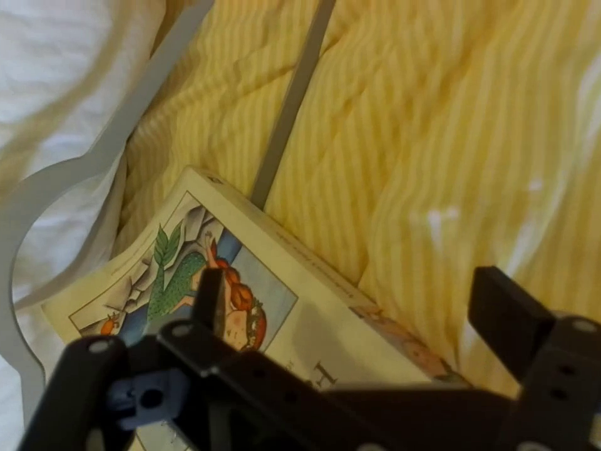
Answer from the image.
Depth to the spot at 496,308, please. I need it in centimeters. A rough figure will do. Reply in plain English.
From the lens, the spot at 496,308 is about 15 centimeters away.
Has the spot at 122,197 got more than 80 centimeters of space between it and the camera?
No.
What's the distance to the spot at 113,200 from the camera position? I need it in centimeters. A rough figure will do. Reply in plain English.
The distance from the camera to the spot at 113,200 is 32 centimeters.
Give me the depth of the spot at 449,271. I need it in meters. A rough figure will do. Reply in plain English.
From where the picture was taken, the spot at 449,271 is about 0.18 meters away.
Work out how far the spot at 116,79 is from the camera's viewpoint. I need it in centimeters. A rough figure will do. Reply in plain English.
The estimated depth of the spot at 116,79 from the camera is 26 centimeters.
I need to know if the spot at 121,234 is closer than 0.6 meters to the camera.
Yes.
